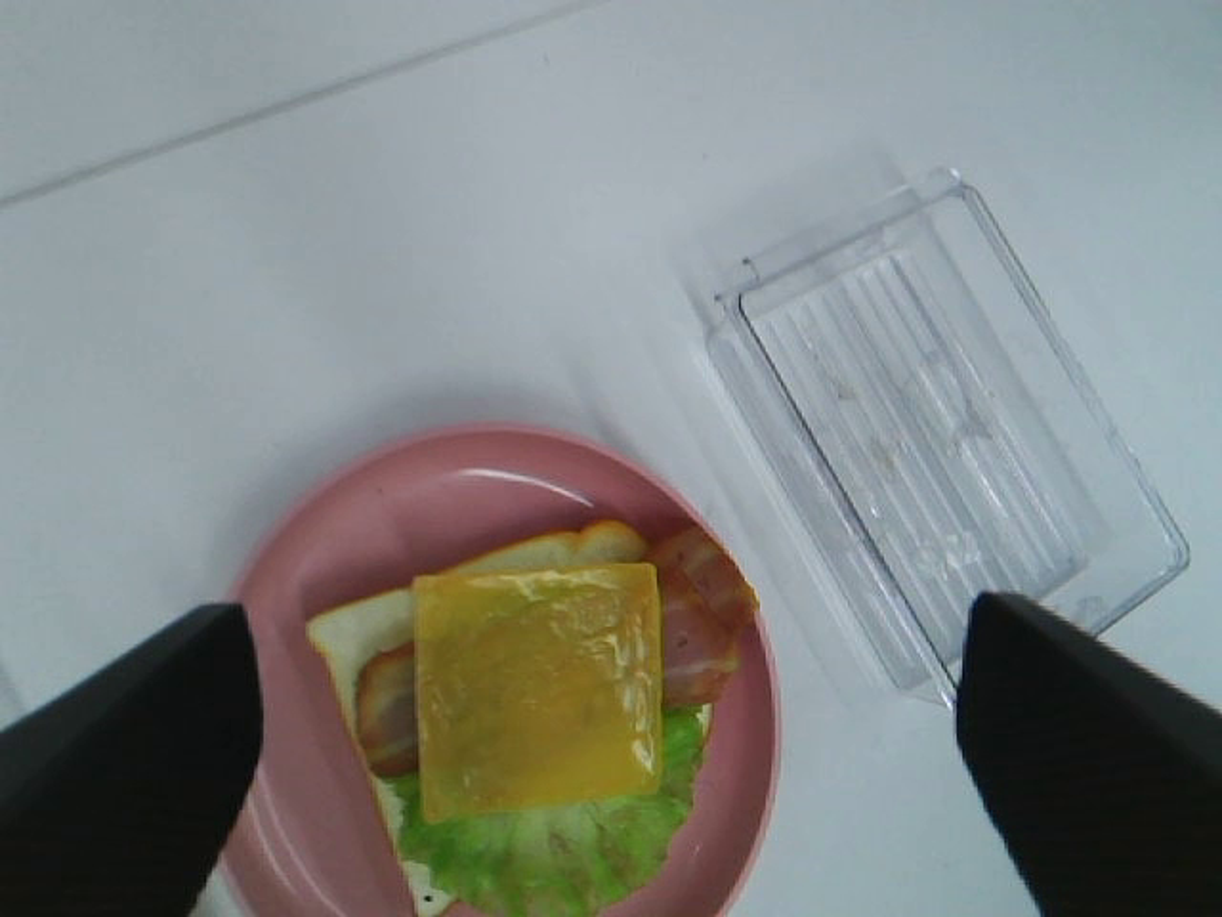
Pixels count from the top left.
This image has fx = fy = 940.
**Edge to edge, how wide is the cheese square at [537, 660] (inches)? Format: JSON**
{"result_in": 3.4}

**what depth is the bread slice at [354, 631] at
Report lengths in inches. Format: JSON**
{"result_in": 13.1}

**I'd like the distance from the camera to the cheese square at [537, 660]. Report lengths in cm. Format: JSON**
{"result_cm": 33.4}

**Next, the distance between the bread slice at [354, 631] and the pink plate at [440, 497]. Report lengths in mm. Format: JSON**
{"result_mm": 59}

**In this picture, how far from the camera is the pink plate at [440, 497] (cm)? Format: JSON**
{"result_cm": 36.4}

